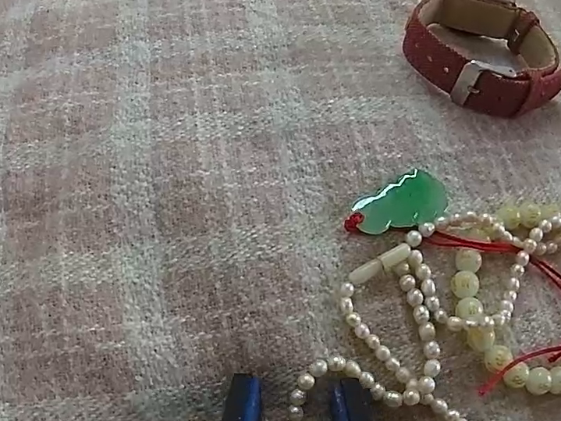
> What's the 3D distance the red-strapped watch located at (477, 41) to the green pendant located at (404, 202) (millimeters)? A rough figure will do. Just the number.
92
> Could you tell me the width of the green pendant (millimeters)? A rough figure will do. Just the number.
14
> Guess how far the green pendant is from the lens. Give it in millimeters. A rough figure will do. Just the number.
136
